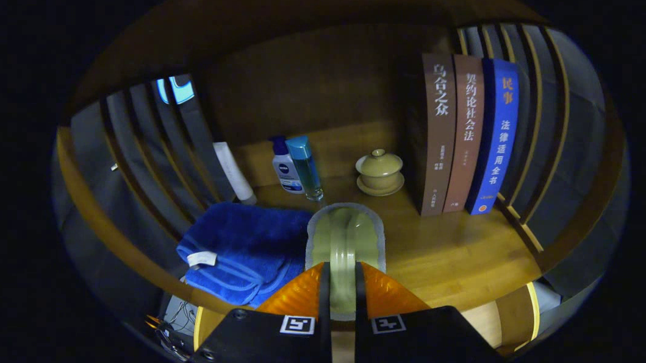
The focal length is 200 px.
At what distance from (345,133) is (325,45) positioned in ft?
0.650

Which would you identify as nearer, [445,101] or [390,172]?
[445,101]

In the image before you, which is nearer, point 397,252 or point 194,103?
point 397,252

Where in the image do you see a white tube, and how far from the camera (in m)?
(232, 171), 0.358 m

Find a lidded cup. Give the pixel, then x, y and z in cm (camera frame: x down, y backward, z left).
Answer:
(380, 171), at (-1.9, -31.1, -9.1)

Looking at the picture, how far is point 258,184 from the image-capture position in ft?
1.528

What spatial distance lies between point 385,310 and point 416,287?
0.167 meters

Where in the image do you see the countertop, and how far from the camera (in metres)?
(449,255), 0.204 metres

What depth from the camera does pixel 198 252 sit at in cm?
21.9

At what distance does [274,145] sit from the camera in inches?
13.90

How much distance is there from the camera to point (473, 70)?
0.135m

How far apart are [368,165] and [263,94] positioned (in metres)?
0.248

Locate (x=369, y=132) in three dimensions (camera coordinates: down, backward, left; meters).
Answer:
(-0.108, -0.363, -0.087)

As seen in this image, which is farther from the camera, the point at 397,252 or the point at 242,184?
the point at 242,184

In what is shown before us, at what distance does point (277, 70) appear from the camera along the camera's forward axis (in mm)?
303

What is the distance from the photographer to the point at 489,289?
136mm

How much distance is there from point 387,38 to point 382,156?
0.251m

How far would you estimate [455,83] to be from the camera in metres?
0.153

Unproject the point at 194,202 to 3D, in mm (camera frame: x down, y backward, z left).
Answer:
(41, -300, 231)

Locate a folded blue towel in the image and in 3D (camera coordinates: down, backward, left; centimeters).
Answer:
[241,250], at (9.6, -22.1, 10.3)

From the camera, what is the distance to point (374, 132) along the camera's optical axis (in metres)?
0.362
